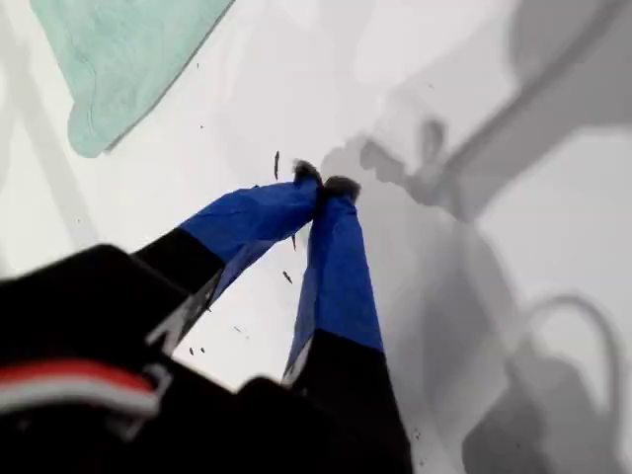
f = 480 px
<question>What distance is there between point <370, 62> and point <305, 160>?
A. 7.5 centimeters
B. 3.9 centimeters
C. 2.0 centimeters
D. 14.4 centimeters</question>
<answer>B</answer>
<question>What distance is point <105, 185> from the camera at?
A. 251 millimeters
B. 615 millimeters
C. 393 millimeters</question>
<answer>A</answer>
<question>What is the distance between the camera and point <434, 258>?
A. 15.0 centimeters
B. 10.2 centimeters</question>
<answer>A</answer>
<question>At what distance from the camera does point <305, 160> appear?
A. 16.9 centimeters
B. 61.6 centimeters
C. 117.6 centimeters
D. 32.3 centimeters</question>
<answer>A</answer>
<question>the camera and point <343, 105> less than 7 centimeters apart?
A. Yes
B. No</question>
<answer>B</answer>
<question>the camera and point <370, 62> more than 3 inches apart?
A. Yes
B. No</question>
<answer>A</answer>
